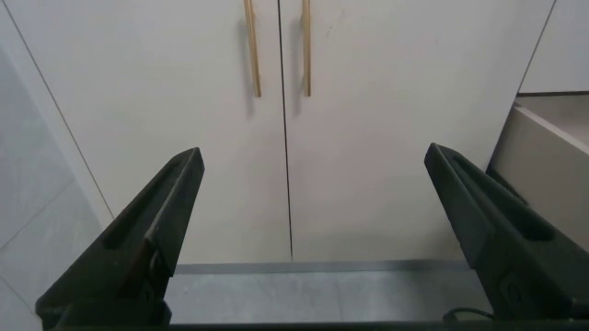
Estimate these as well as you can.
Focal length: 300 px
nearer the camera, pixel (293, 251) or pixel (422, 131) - Pixel (422, 131).
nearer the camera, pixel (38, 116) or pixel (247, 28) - Pixel (247, 28).
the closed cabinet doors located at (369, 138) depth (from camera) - 555 mm.
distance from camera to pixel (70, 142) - 559 mm.
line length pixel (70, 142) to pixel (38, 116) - 63 mm.
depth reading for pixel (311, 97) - 510 mm.
